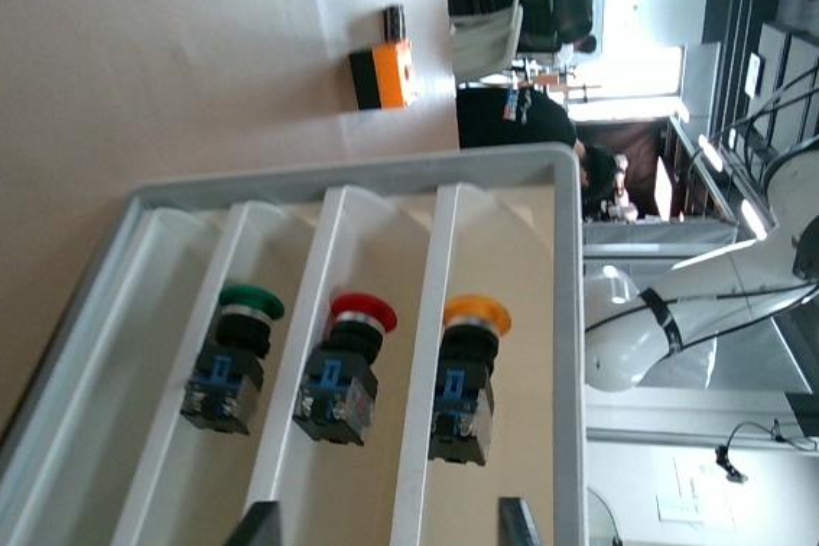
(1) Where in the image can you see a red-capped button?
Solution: x=347, y=374
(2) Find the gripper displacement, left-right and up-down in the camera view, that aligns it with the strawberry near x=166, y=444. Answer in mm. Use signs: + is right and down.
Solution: Strawberry not found.
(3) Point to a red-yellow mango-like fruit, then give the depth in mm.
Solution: Not in view.
